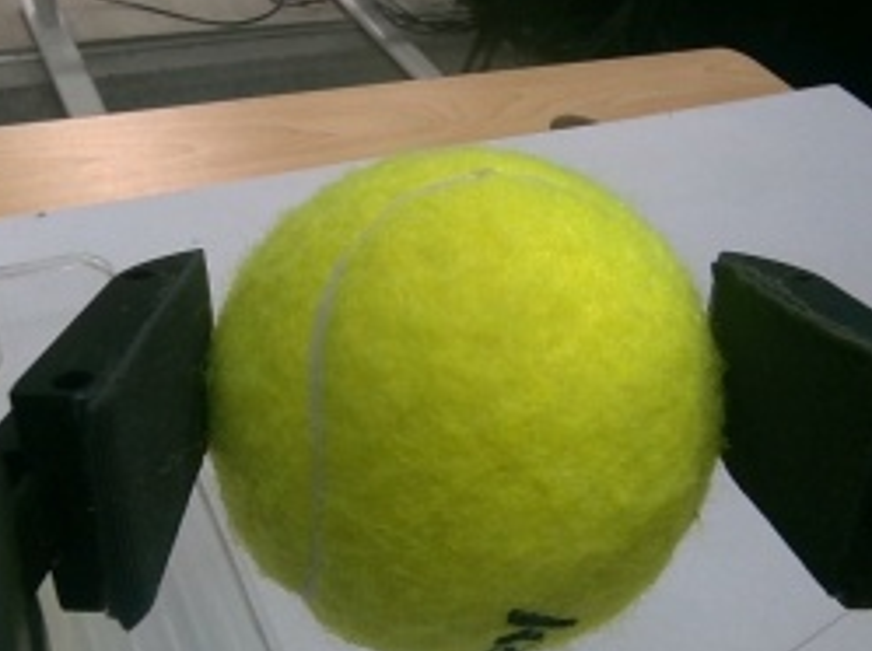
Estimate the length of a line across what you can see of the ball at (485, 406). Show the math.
Actual span ~ 6.4 cm
Endpoints: (215, 406), (719, 406)
Apparent span = 719 - 215 = 504 px
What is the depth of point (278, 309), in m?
0.09
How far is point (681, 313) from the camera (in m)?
0.09
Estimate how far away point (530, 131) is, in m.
0.51
